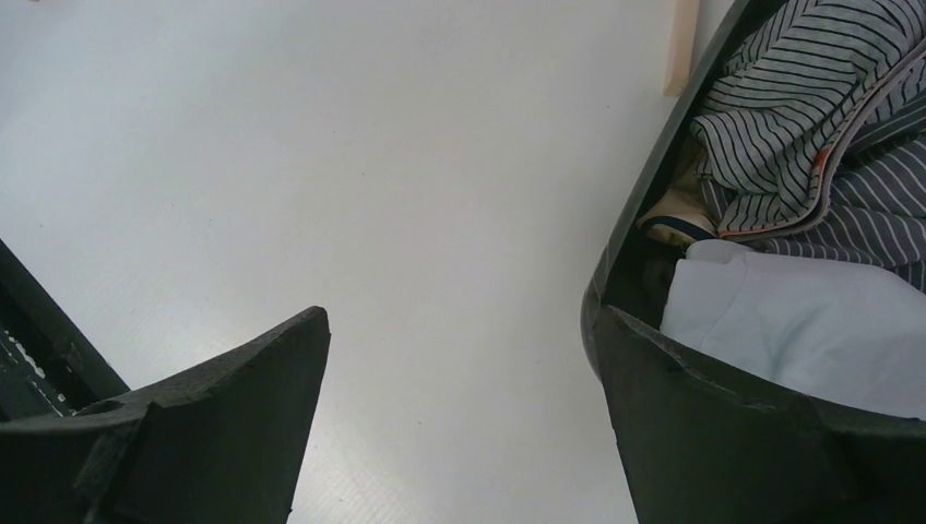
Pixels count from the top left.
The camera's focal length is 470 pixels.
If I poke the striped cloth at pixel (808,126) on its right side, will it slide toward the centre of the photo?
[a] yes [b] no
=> a
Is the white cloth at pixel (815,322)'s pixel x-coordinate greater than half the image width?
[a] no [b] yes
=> b
